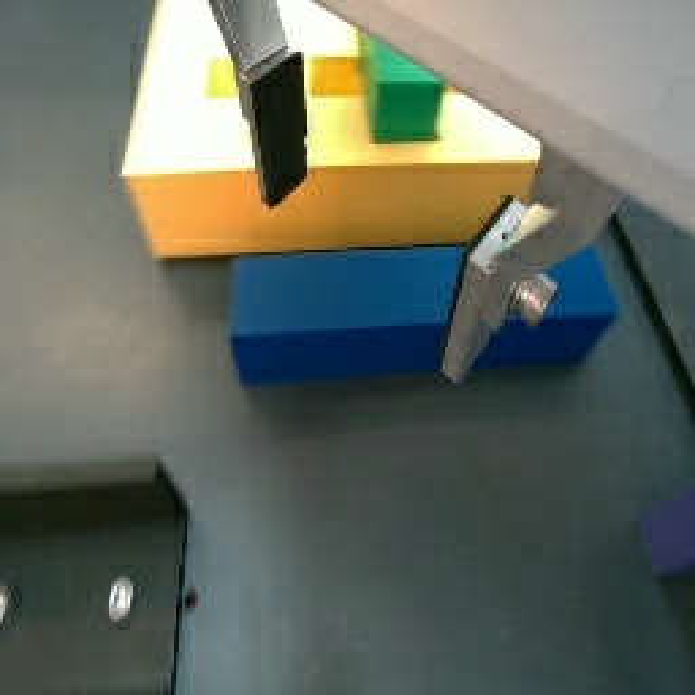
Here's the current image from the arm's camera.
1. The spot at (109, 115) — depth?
The camera is 31.7 cm from the spot at (109, 115).
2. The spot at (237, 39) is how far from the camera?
The spot at (237, 39) sits about 13.7 cm away.
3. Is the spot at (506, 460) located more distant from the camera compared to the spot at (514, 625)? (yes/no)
Yes.
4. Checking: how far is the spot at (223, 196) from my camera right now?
The spot at (223, 196) sits about 23.3 cm away.
